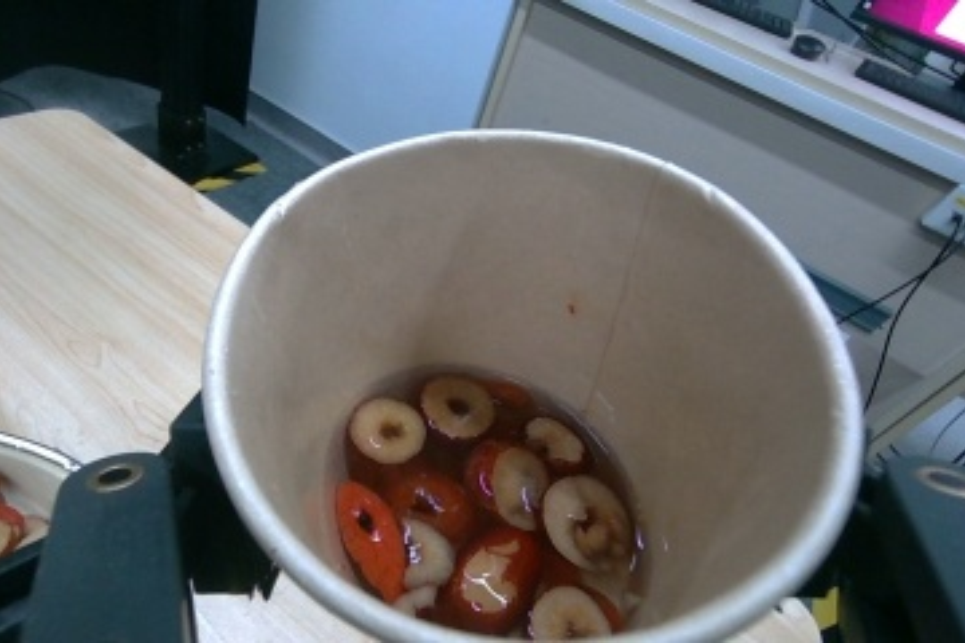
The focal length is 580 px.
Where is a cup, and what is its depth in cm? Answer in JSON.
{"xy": [513, 255], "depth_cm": 11.9}
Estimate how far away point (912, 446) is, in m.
1.45
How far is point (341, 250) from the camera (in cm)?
9.7
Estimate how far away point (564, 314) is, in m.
0.12
